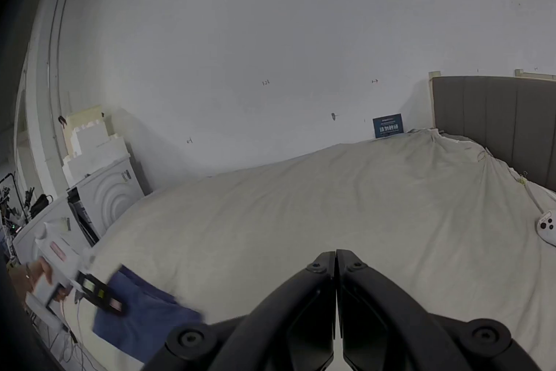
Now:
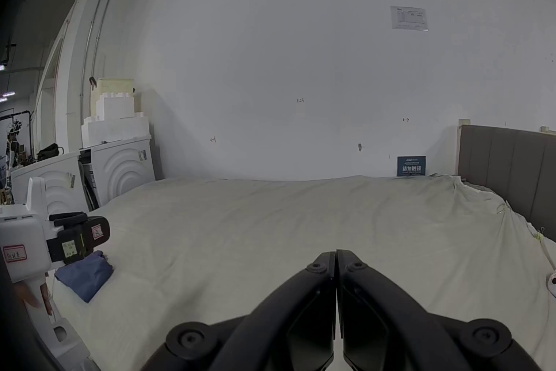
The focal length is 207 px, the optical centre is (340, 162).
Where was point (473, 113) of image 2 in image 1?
[443, 65]
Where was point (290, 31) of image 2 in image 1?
[242, 16]
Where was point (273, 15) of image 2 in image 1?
[222, 4]
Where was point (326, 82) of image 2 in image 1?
[288, 59]
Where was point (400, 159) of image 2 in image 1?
[376, 121]
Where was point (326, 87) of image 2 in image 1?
[288, 63]
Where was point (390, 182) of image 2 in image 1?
[369, 145]
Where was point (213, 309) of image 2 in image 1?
[221, 306]
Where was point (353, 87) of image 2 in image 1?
[315, 58]
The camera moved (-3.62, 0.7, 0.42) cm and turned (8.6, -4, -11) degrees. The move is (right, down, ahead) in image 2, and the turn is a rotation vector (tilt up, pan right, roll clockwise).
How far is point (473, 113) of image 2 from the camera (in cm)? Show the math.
In image 1: (443, 65)
Lens distortion: too large to triangulate
Depth by eye ≈ 110.2 cm
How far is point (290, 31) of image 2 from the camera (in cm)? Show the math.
In image 1: (242, 16)
Lens distortion: too large to triangulate
Depth by eye ≈ 107.2 cm
